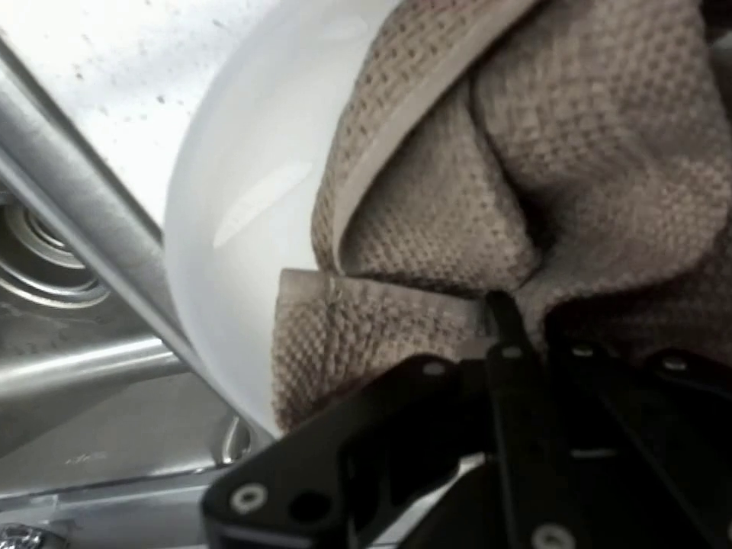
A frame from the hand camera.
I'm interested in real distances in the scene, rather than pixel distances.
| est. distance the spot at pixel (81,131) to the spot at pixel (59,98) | 13 millimetres |
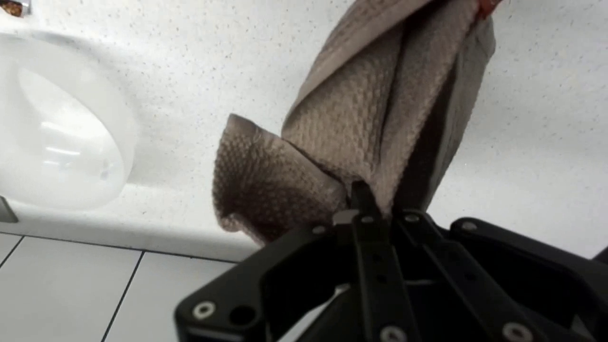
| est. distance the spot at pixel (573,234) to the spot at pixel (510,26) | 362 millimetres |
